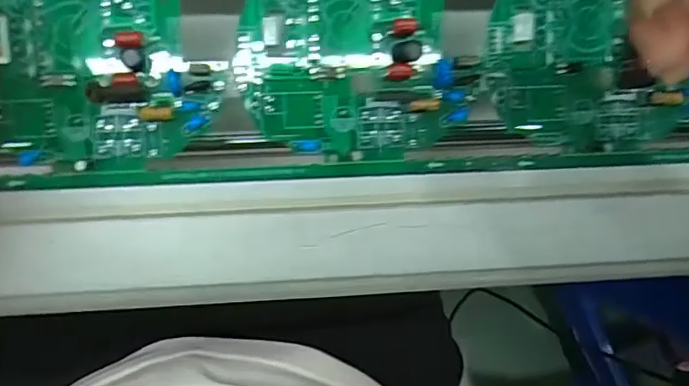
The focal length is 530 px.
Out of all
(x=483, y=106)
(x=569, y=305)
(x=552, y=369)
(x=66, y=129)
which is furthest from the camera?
(x=552, y=369)

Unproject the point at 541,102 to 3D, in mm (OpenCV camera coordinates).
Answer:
(82, -38, 227)

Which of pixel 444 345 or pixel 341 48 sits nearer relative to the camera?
pixel 341 48

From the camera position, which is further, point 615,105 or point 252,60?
point 615,105

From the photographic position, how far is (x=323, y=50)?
0.211m

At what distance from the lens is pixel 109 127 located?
0.205 meters

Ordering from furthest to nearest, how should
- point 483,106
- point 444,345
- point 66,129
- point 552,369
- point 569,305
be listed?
1. point 552,369
2. point 569,305
3. point 444,345
4. point 483,106
5. point 66,129

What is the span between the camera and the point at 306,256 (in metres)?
0.211

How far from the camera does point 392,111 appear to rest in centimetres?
22.0

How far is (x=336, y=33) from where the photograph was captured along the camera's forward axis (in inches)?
8.30

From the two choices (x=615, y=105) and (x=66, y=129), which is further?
(x=615, y=105)

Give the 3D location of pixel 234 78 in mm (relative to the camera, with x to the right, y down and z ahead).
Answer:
(-44, -46, 208)

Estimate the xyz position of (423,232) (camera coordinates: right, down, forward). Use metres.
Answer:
(0.031, 0.016, 0.216)

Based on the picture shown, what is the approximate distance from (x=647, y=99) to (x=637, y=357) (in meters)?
1.082

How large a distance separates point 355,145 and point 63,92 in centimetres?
11.7

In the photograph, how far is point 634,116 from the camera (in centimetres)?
23.3

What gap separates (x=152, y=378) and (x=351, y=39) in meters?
0.231

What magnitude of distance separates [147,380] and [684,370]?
110.4 cm

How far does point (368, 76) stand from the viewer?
21.5 cm

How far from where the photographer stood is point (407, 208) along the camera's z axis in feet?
0.702

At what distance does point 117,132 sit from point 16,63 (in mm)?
45

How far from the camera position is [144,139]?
20.7cm

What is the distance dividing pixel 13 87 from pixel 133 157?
0.052 meters
